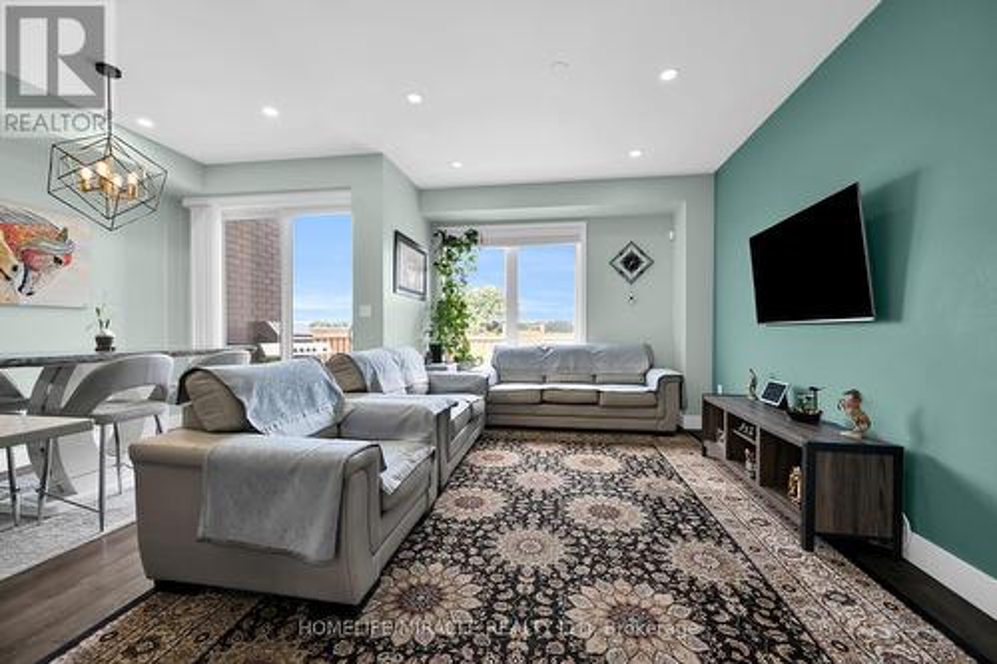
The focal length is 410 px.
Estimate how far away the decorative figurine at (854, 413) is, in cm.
205.1
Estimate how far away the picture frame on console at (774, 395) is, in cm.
291.3
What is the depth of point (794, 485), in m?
2.314
